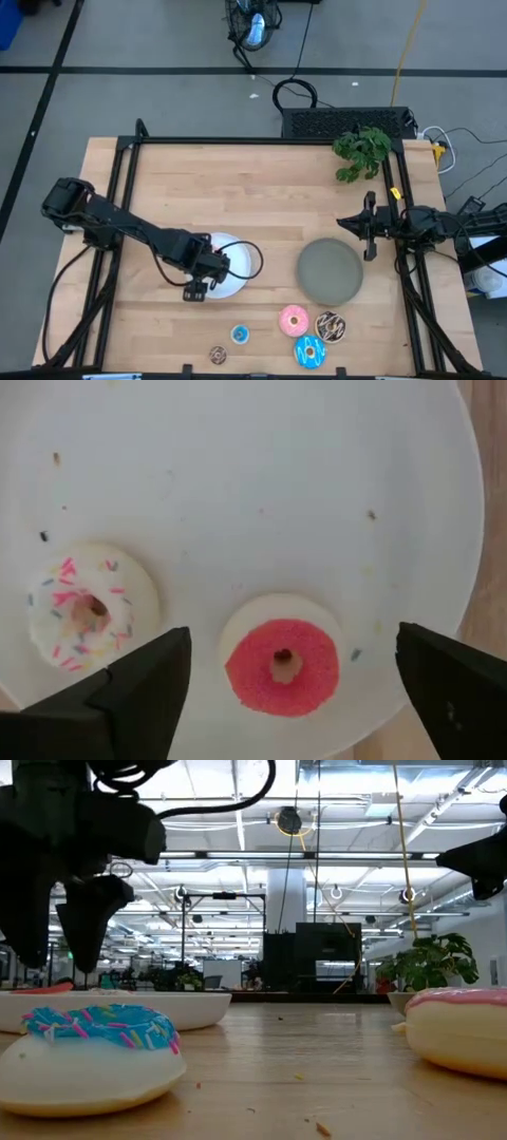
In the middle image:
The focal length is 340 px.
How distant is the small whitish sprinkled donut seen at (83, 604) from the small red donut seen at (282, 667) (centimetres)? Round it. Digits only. 8
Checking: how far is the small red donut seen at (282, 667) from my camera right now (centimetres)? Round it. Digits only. 13
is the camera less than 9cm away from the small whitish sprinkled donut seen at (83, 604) No
